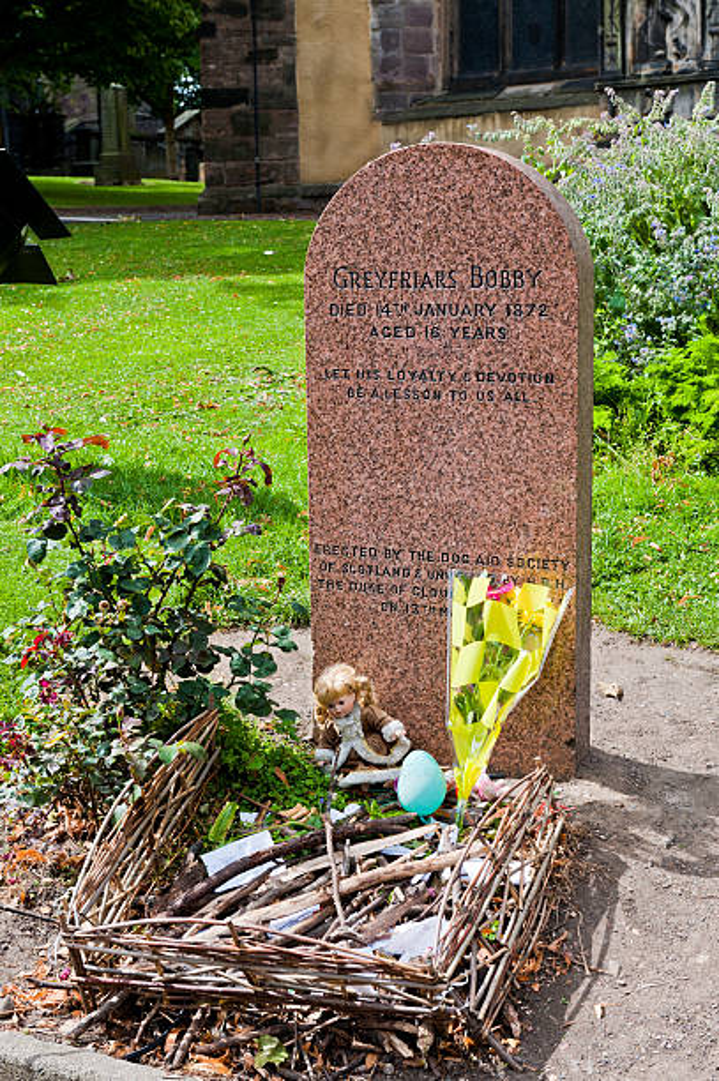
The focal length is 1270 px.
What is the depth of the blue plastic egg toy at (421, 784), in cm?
385.4
